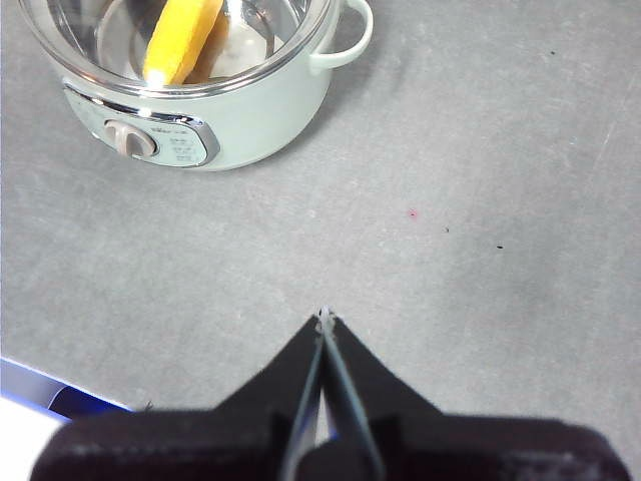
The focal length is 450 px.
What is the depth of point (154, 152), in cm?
37.0
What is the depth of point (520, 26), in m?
0.522
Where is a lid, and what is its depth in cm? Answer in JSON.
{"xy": [98, 37], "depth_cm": 41.0}
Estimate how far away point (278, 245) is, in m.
0.429
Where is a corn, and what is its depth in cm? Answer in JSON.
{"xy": [185, 22], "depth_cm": 37.1}
